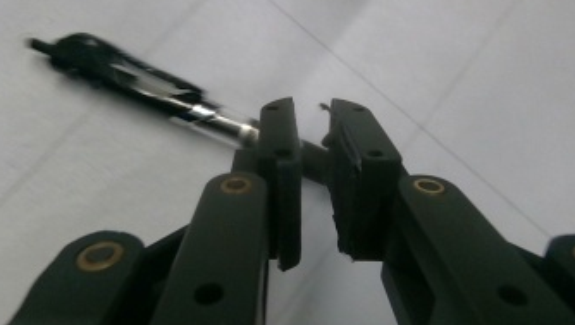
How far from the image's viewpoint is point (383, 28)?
0.472ft

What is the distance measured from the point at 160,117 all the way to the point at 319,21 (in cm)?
6.8

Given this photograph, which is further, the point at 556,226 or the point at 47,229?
the point at 556,226

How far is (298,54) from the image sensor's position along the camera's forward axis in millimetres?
138

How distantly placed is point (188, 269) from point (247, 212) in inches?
0.67

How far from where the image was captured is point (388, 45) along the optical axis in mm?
143

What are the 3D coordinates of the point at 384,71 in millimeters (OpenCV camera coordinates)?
(37, -34, 142)

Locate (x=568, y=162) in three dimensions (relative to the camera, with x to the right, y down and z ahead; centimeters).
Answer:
(11.1, 0.0, 14.7)

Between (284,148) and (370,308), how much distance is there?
73 mm

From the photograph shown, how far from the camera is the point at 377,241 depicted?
0.298ft

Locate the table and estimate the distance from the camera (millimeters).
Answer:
(479, 64), 147 millimeters

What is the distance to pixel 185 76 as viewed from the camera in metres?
0.13

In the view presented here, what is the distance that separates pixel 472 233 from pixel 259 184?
4.2 centimetres

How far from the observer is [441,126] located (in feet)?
0.46

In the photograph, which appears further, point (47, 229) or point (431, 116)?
point (431, 116)

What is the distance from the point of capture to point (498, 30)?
5.93 inches

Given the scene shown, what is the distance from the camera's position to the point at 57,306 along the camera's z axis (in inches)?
2.05

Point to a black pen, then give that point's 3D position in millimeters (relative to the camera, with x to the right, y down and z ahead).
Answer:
(128, 71), at (-54, -31, 126)
